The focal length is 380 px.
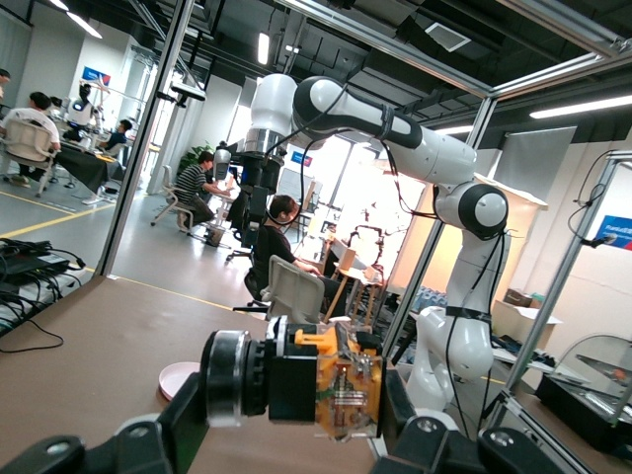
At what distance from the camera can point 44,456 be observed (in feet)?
0.323

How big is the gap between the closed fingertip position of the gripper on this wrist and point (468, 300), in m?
0.772

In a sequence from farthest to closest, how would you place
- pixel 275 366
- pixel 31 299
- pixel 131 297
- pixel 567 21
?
pixel 131 297
pixel 31 299
pixel 567 21
pixel 275 366

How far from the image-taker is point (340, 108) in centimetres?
70.1

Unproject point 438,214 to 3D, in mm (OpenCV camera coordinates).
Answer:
(284, -63, 909)

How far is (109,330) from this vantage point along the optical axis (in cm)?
107.1

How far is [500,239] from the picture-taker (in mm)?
830

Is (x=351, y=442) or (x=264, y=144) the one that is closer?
(x=264, y=144)

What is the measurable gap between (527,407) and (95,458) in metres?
1.994

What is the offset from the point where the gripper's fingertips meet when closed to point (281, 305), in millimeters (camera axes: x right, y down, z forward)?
(-210, 318, 2103)

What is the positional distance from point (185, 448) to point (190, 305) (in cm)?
140.5

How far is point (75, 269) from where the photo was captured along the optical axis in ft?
4.361

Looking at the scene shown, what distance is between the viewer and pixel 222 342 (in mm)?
141

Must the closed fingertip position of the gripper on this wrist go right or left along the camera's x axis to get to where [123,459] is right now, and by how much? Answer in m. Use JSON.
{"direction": "left", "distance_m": 0.040}

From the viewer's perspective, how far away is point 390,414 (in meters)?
0.126

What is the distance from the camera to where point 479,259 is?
0.842 meters

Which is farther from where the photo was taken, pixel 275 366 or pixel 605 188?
pixel 605 188

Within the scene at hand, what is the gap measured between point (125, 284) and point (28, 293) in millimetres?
349

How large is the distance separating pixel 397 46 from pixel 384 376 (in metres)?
1.487

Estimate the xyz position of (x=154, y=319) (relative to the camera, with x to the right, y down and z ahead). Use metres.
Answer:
(-0.533, 0.253, 1.234)

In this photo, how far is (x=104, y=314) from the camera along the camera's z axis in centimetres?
114.6

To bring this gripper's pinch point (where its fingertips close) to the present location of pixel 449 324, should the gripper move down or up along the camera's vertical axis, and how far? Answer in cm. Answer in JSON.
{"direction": "down", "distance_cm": 12.9}

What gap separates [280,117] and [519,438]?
732 mm

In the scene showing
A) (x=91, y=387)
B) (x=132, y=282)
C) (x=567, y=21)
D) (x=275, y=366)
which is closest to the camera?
(x=275, y=366)

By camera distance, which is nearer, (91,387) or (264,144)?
(264,144)

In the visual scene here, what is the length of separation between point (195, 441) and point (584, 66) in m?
1.265

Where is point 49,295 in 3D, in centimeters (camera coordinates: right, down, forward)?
(-80.8, 16.3, 113.7)
